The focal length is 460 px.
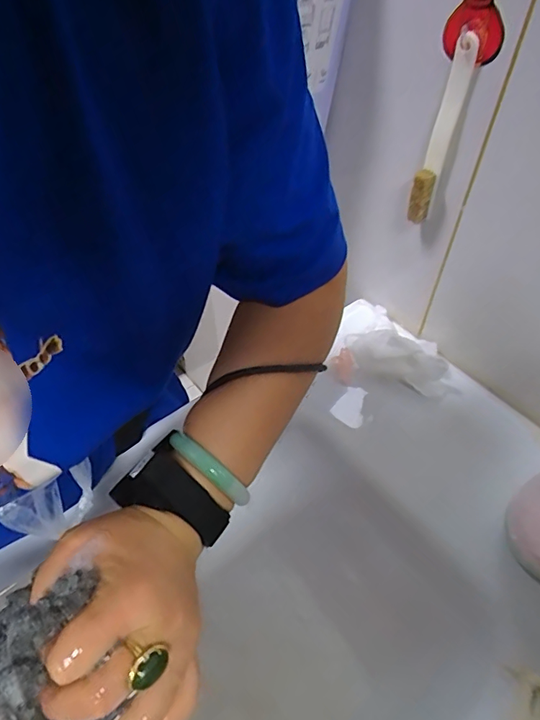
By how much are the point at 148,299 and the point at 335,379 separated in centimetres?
31.3

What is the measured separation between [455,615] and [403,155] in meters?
0.438

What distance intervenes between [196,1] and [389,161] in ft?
1.048

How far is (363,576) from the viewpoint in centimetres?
47.4

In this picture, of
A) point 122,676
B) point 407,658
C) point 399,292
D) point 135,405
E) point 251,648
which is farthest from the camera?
point 399,292

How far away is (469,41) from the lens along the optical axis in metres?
0.373

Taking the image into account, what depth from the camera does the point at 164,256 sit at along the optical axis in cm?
26.9

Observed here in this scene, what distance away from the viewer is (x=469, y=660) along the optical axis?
1.325 ft

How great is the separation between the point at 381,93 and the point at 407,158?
68mm

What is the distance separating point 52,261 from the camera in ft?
0.752

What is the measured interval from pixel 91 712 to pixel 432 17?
0.533m

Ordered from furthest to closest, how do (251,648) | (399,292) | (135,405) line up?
(399,292) > (251,648) > (135,405)

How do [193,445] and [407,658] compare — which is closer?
[193,445]

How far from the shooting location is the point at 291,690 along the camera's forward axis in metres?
0.456

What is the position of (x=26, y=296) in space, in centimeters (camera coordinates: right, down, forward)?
(-12.4, -3.2, 23.4)

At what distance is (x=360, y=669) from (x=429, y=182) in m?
0.480

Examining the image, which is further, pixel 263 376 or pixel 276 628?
pixel 276 628

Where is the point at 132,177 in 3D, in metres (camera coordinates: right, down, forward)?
(-0.067, -0.089, 0.224)

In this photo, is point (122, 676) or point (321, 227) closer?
point (122, 676)

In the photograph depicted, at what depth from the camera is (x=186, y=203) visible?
0.832 ft

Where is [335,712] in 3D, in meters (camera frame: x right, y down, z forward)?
(0.063, 0.334, 0.437)

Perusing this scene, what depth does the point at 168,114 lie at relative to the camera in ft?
0.710

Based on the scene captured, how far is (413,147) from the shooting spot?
1.458 feet
